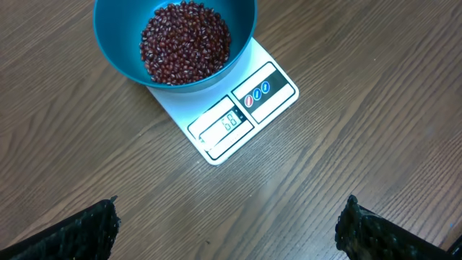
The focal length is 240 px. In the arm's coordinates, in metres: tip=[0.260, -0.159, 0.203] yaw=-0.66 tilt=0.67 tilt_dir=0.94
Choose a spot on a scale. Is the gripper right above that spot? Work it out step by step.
Scale: at (274, 98)
Going straight down, the gripper lands at: (234, 191)
Error right in the image ~ 0.051 m
Error up in the image ~ 0.118 m
Image right, in the arm's axes = (cos(yaw), sin(yaw)) = (cos(-0.66), sin(-0.66)) = (0.790, -0.613)
Image up, in the arm's axes = (-sin(yaw), cos(yaw)) = (0.613, 0.790)
Move = error right * image right + error up * image up = 0.051 * (0.790, -0.613) + 0.118 * (0.613, 0.790) = (0.113, 0.062) m
Goal = tip + move = (0.260, -0.159) + (0.113, 0.062) = (0.373, -0.097) m
Distance to move = sqrt(0.113**2 + 0.062**2) = 0.129 m
Lined up (within 0.02 m)? 0.129 >= 0.02, so no
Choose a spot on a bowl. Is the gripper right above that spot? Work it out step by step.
Bowl: at (109, 43)
Going straight down, the gripper lands at: (234, 191)
Error right in the image ~ -0.133 m
Error up in the image ~ 0.151 m
Image right, in the arm's axes = (cos(yaw), sin(yaw)) = (cos(-0.66), sin(-0.66)) = (0.790, -0.613)
Image up, in the arm's axes = (-sin(yaw), cos(yaw)) = (0.613, 0.790)
Move = error right * image right + error up * image up = -0.133 * (0.790, -0.613) + 0.151 * (0.613, 0.790) = (-0.013, 0.201) m
Goal = tip + move = (0.260, -0.159) + (-0.013, 0.201) = (0.247, 0.042) m
Distance to move = sqrt((-0.013)**2 + 0.201**2) = 0.201 m
Lined up (within 0.02 m)? 0.201 >= 0.02, so no
